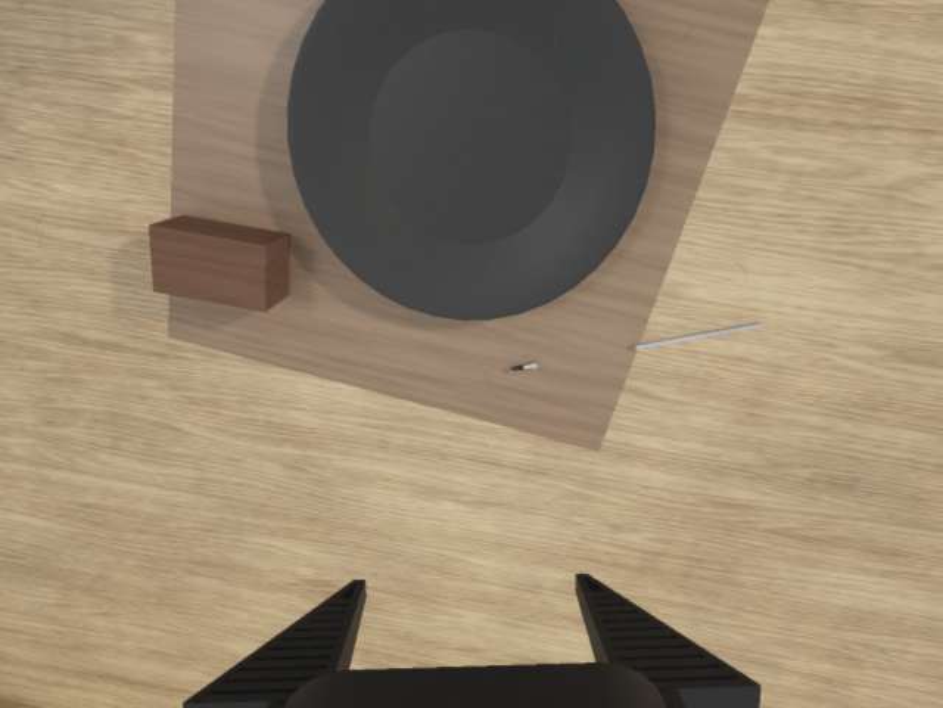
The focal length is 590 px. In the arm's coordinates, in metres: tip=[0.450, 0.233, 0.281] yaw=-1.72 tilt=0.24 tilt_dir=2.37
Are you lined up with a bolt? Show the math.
Bolt: at (525, 366)
Going straight down, the gripper lands at: (515, 319)
Gap right in the image: about 0.008 m
Gap up in the image: about -0.032 m
Image right, in the arm's axes = (cos(yaw), sin(yaw)) = (cos(-1.72), sin(-1.72)) = (-0.149, -0.989)
Image up, in the arm's axes = (-sin(yaw), cos(yaw)) = (0.989, -0.149)
Move = gap right * image right + gap up * image up = 0.008 * (-0.149, -0.989) + (-0.032) * (0.989, -0.149) = (-0.033, -0.003) m
Goal = tip + move = (0.450, 0.233) + (-0.033, -0.003) = (0.417, 0.230) m
Distance to move = sqrt((-0.033)^2 + (-0.003)^2) = 0.033 m
Lined up (within 0.02 m)? 0.033 >= 0.02, so no
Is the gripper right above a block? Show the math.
Block: at (220, 261)
Going straight down, the gripper lands at: (515, 319)
Gap right in the image: about -0.182 m
Gap up in the image: about 0.047 m
Image right, in the arm's axes = (cos(yaw), sin(yaw)) = (cos(-1.72), sin(-1.72)) = (-0.149, -0.989)
Image up, in the arm's axes = (-sin(yaw), cos(yaw)) = (0.989, -0.149)
Move = gap right * image right + gap up * image up = -0.182 * (-0.149, -0.989) + 0.047 * (0.989, -0.149) = (0.074, 0.173) m
Goal = tip + move = (0.450, 0.233) + (0.074, 0.173) = (0.524, 0.406) m
Distance to move = sqrt(0.074^2 + 0.173^2) = 0.188 m
Lined up (within 0.02 m)? 0.188 >= 0.02, so no
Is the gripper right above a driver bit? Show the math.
Driver bit: at (697, 335)
Going straight down, the gripper lands at: (515, 319)
Gap right in the image: about 0.119 m
Gap up in the image: about -0.007 m
Image right, in the arm's axes = (cos(yaw), sin(yaw)) = (cos(-1.72), sin(-1.72)) = (-0.149, -0.989)
Image up, in the arm's axes = (-sin(yaw), cos(yaw)) = (0.989, -0.149)
Move = gap right * image right + gap up * image up = 0.119 * (-0.149, -0.989) + (-0.007) * (0.989, -0.149) = (-0.025, -0.117) m
Goal = tip + move = (0.450, 0.233) + (-0.025, -0.117) = (0.425, 0.116) m
Distance to move = sqrt((-0.025)^2 + (-0.117)^2) = 0.120 m
Lined up (within 0.02 m)? 0.120 >= 0.02, so no
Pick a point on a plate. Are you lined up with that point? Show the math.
Plate: at (470, 145)
Going straight down, the gripper lands at: (515, 319)
Gap right in the image: about -0.027 m
Gap up in the image: about 0.112 m
Image right, in the arm's axes = (cos(yaw), sin(yaw)) = (cos(-1.72), sin(-1.72)) = (-0.149, -0.989)
Image up, in the arm's axes = (-sin(yaw), cos(yaw)) = (0.989, -0.149)
Move = gap right * image right + gap up * image up = -0.027 * (-0.149, -0.989) + 0.112 * (0.989, -0.149) = (0.115, 0.010) m
Goal = tip + move = (0.450, 0.233) + (0.115, 0.010) = (0.565, 0.243) m
Distance to move = sqrt(0.115^2 + 0.010^2) = 0.115 m
Lined up (within 0.02 m)? 0.115 >= 0.02, so no
